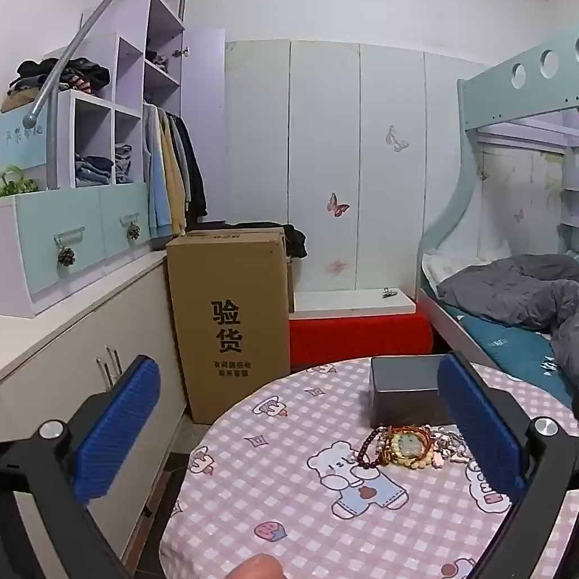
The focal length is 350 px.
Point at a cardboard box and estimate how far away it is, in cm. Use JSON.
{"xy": [227, 275], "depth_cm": 123.6}
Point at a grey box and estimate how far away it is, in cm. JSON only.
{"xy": [404, 382], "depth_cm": 43.4}
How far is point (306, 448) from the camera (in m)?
0.400
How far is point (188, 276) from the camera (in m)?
1.235
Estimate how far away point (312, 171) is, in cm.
185.8
